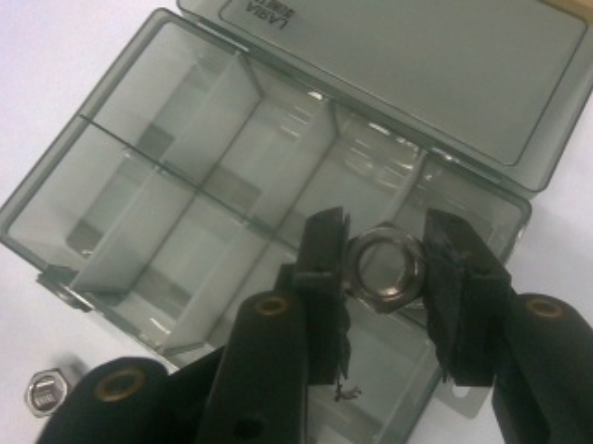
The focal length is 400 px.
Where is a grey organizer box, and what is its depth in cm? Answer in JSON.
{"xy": [271, 111], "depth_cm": 21.9}
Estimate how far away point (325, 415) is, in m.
0.187
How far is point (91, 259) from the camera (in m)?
0.167
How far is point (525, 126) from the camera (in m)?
0.203
